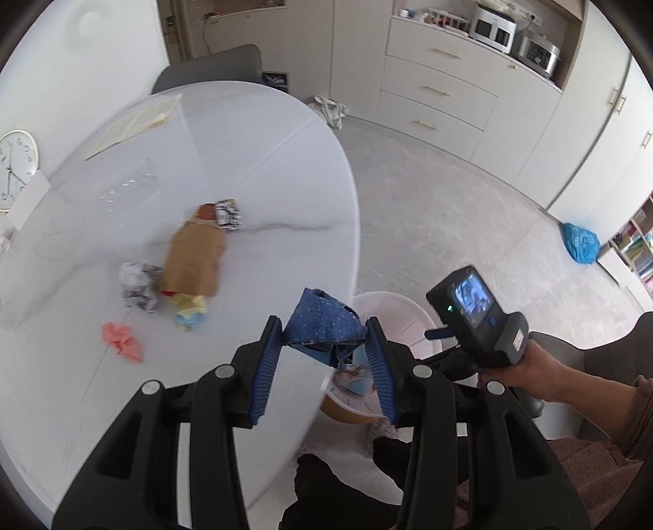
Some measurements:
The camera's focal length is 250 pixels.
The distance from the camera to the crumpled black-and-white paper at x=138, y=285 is 22.2cm.
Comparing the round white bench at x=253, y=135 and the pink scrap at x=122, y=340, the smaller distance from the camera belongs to the pink scrap.
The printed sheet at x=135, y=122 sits 51.1cm from the camera.
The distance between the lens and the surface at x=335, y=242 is 30.1cm.
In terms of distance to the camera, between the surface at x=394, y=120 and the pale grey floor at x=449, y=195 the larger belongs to the surface at x=394, y=120.
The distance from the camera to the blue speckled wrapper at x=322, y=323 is 11.1cm.
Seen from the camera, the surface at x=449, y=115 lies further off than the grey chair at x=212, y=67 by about 71.4cm.
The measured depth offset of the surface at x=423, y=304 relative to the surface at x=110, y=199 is 68.7cm.
